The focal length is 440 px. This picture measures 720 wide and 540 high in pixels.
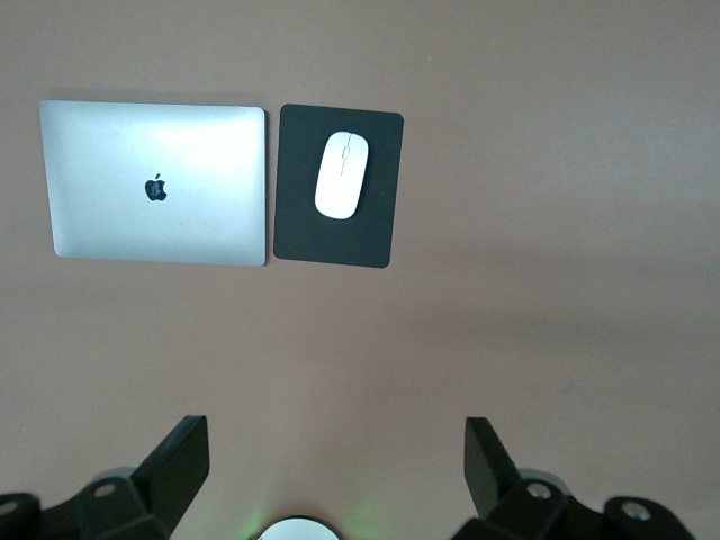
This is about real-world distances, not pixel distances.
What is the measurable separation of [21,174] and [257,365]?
420 mm

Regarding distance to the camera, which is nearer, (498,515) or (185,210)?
(498,515)

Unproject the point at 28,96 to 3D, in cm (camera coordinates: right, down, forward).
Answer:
(-44.8, -23.9, 57.9)

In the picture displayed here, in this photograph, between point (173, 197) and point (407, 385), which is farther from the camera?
point (407, 385)

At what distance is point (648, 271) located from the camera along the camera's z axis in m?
0.60

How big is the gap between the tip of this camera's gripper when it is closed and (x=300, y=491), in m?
0.60

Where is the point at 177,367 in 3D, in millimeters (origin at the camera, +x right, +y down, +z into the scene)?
(-280, 139, 653)

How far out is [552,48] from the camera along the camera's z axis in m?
0.55

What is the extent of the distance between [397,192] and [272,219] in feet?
0.58

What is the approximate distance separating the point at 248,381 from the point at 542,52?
60.9 cm

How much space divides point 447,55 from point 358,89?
0.397ft

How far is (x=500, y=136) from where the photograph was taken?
0.57 m

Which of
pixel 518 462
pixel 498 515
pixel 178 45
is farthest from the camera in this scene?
pixel 518 462

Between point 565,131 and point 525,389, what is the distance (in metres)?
0.37

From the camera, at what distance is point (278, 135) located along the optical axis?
581mm

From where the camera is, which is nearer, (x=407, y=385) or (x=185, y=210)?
(x=185, y=210)

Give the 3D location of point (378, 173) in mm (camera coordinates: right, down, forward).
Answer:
(20, -136, 588)

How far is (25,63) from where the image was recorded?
57.1cm

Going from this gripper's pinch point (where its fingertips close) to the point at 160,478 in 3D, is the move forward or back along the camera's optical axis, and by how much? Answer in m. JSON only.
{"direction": "back", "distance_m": 0.048}

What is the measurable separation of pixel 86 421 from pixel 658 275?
88.1cm

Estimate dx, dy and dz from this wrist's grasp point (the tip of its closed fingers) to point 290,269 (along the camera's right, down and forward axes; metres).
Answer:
(-0.092, -0.070, 0.453)

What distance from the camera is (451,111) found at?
56.9 centimetres

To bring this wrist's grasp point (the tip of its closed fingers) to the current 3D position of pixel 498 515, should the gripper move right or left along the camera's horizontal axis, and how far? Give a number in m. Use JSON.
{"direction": "right", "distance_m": 0.040}

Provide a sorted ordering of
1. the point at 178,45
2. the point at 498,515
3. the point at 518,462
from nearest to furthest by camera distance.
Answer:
the point at 498,515
the point at 178,45
the point at 518,462

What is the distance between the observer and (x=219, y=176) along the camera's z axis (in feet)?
1.93

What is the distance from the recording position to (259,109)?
22.37 inches

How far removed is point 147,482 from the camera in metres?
0.11
